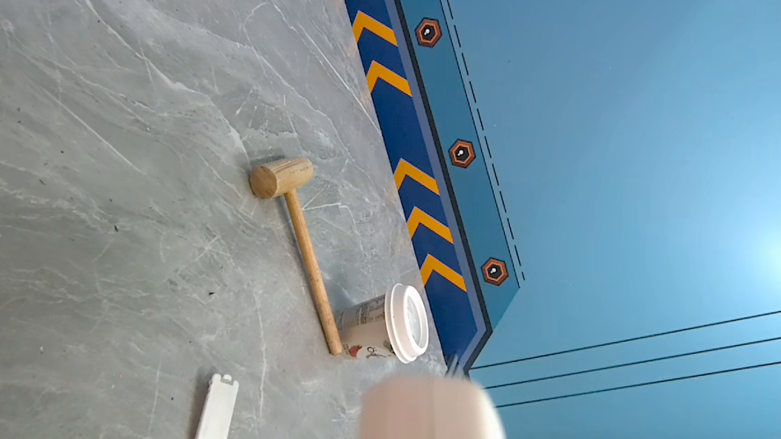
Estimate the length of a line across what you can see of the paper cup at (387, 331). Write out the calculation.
Physical size ≈ 6.3 cm
Opposite edges: (371, 299), (402, 361)
Size in pixels = √((402 - 371)² + (361 - 299)²) = 69 px
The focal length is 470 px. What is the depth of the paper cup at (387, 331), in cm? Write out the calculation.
Depth = focal length · physical size / size in pixels = 470 · 6.3 / 69 = 42.9 cm
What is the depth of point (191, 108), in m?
0.353
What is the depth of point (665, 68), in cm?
69.1
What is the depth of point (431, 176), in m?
0.810
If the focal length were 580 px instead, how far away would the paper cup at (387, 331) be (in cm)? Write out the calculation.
Depth = focal length · physical size / size in pixels = 580 · 6.3 / 69 = 53.0 cm
